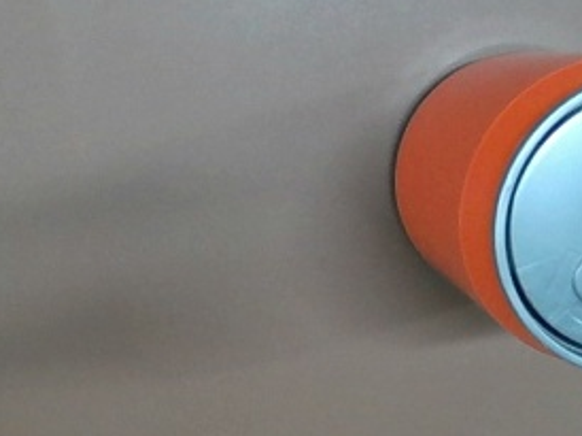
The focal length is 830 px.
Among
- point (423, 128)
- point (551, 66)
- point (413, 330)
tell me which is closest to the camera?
point (551, 66)

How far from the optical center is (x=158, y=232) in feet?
2.087

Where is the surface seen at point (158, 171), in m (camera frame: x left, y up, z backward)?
(0.103, 0.036, -0.627)

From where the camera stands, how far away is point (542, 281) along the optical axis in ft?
1.484

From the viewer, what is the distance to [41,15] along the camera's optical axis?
59.4 cm

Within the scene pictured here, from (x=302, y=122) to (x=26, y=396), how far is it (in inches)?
12.37

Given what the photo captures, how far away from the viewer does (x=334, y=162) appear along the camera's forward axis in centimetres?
63.7

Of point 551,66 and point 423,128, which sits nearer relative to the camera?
point 551,66

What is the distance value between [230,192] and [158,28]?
135 mm

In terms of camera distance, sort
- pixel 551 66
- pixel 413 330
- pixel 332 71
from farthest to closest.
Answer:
pixel 413 330 → pixel 332 71 → pixel 551 66

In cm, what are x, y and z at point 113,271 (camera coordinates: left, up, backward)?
(14.1, -4.2, -64.0)

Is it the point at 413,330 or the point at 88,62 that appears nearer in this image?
the point at 88,62

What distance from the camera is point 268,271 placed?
2.134 ft

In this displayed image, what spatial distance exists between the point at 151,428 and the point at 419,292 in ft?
0.797

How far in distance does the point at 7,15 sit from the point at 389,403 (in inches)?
16.82

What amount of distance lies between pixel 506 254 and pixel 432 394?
26.5 cm

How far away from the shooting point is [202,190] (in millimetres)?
632

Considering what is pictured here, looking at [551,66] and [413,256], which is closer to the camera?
[551,66]

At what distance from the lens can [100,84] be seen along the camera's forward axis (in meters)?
0.609

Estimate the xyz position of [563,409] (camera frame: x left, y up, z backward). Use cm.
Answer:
(-21.9, -15.5, -69.5)

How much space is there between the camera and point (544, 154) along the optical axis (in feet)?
1.444

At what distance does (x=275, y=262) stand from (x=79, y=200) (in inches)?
6.30

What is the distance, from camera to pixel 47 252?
0.632m
